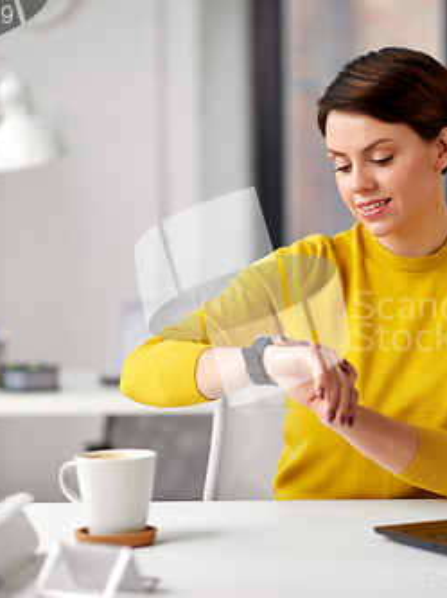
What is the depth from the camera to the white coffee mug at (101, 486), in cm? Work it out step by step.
Edges: (58, 480), (154, 480)
Physical size parallel to the image plane ≈ 10.6 cm
Apparent size = 154 − 58 = 96 px
Focal length ≈ 2040 px
Depth = focal length × physical size ÷ apparent size = 2040 × 10.6 ÷ 96 = 225.2 cm
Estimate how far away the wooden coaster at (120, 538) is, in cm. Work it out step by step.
Edges: (75, 538), (155, 536)
Physical size parallel to the image plane ≈ 8.9 cm
Apparent size = √((155 − 75)² + (538 − 536)²) = 80 px
Depth = focal length × physical size ÷ apparent size = 2040 × 8.9 ÷ 80 = 226.9 cm
